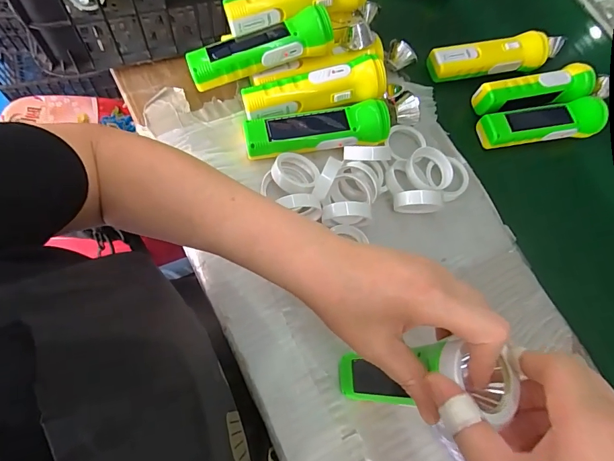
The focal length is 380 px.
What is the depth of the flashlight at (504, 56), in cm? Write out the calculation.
Edges: (427, 67), (564, 42)
True size ~ 18.6 cm
Size in the image = sqrt((564 - 427)**2 + (67 - 42)**2) = 139 px
Distance from the camera = focal length * true size / size in the image = 380 * 18.6 / 139 = 50.8 cm
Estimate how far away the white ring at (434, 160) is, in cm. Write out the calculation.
Edges: (405, 168), (452, 168)
True size ~ 5.3 cm
Size in the image = 452 - 405 = 47 px
Distance from the camera = focal length * true size / size in the image = 380 * 5.3 / 47 = 42.9 cm
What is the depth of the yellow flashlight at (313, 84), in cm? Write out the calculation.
Edges: (242, 101), (386, 74)
True size ~ 16.9 cm
Size in the image = sqrt((386 - 242)**2 + (101 - 74)**2) = 147 px
Distance from the camera = focal length * true size / size in the image = 380 * 16.9 / 147 = 43.7 cm
